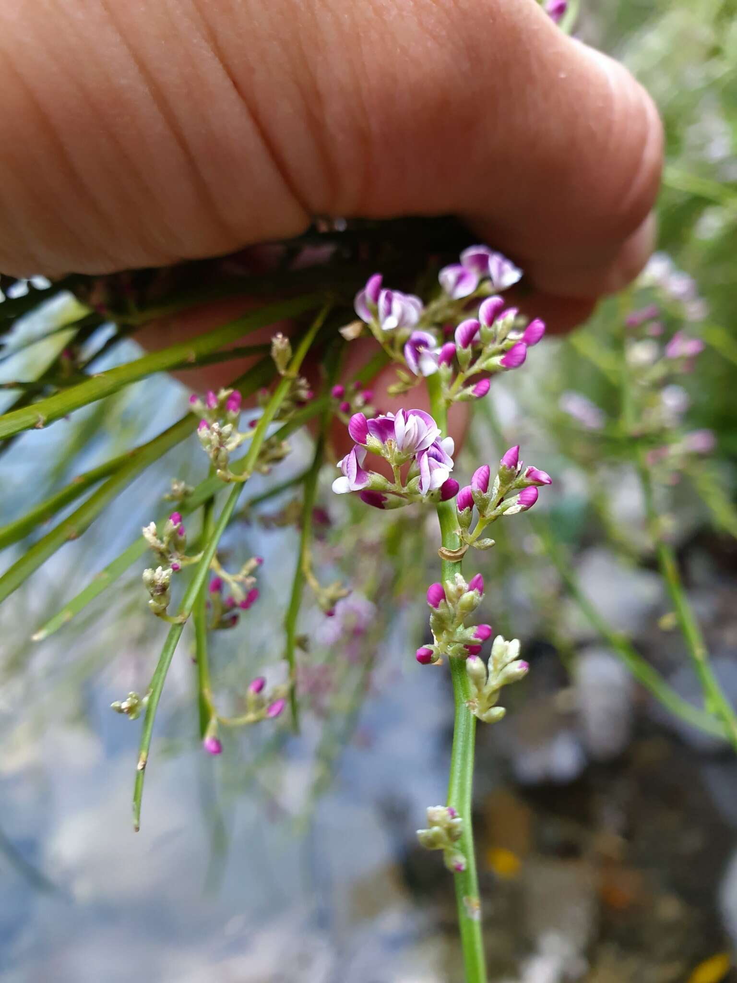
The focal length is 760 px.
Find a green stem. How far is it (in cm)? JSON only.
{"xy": [208, 557], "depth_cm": 11.7}
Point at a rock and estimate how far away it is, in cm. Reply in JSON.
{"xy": [603, 703], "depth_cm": 35.6}
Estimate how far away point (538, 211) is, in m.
0.17
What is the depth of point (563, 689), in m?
0.37
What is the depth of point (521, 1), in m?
0.13
